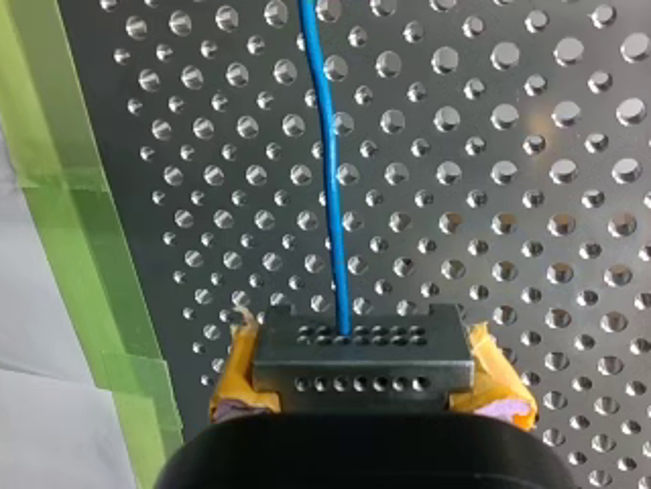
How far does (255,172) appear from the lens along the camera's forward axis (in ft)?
0.842

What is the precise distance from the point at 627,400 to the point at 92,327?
26.1 cm

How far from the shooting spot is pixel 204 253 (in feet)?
0.928

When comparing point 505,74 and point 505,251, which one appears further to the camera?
point 505,251

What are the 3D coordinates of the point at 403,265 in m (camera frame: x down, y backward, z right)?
(0.009, -0.255, 0.033)

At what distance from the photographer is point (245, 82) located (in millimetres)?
241

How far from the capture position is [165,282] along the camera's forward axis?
298 mm

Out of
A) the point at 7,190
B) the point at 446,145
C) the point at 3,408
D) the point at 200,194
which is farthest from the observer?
the point at 3,408

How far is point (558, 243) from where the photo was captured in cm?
22.5

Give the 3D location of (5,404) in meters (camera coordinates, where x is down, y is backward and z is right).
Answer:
(0.100, -0.390, -0.200)

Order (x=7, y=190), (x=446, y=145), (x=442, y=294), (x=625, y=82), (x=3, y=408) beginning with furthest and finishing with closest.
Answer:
(x=3, y=408), (x=7, y=190), (x=442, y=294), (x=446, y=145), (x=625, y=82)

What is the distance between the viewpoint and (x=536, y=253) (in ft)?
0.756

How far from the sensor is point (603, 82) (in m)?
0.198

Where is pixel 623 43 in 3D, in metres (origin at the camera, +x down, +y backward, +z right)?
(-0.063, -0.191, 0.093)

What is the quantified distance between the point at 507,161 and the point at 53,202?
8.31 inches

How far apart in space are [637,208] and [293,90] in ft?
0.430

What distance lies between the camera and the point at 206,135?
0.256 metres

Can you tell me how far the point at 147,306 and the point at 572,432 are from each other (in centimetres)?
20.8

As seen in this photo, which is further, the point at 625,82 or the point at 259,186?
the point at 259,186

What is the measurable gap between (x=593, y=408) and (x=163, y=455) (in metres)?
0.237

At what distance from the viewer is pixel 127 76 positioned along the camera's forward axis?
25.6cm

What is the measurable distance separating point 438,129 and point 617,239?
7.5 centimetres

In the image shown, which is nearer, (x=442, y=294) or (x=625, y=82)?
(x=625, y=82)
